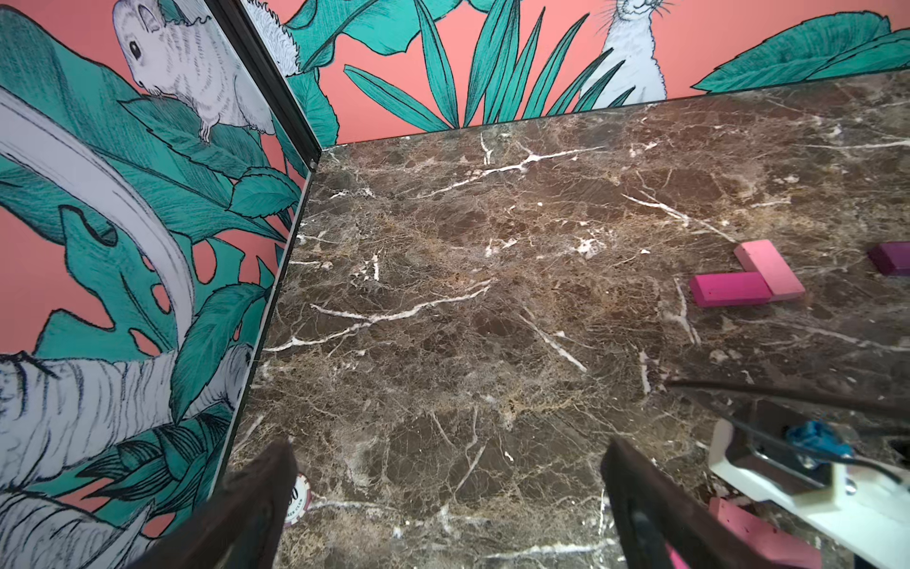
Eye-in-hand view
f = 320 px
[request] Check: the pale pink block at pixel (x=782, y=548) lies to the left of the end effector? (Y/N)
[reply] N.
[request] How far in the gripper's pointing direction does the pale pink block at pixel (x=782, y=548) lie beyond the fingertips? Tell me briefly.
[reply] 5.7 cm.
[request] To aim straight at the pale pink block at pixel (x=782, y=548), how far up or down in the gripper frame should the gripper travel? Tell me briefly.
[reply] I'd say 17.4 cm down.
